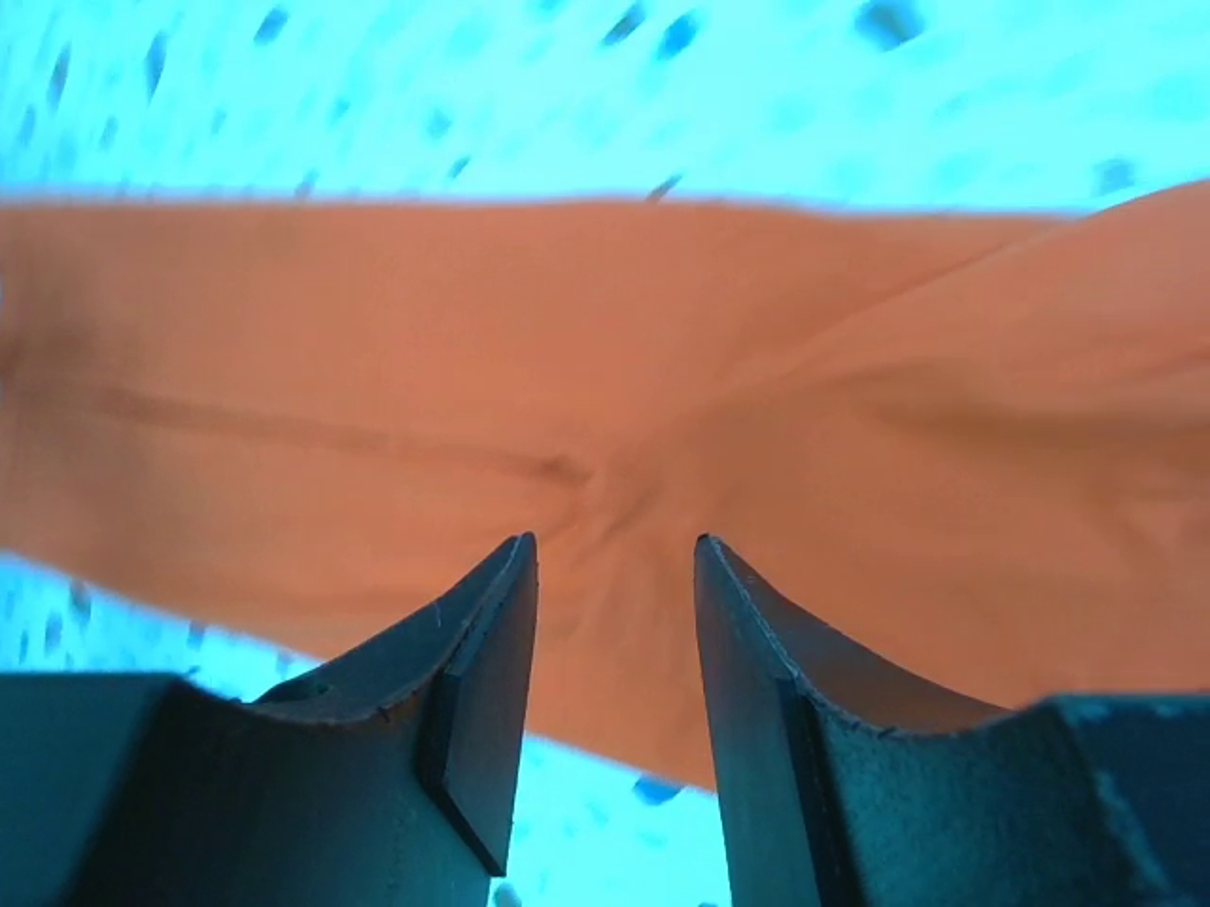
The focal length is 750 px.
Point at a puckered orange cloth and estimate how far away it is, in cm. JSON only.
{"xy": [380, 418], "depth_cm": 32.5}
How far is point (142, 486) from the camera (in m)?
0.390
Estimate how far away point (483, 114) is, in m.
0.295
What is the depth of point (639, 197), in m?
0.273
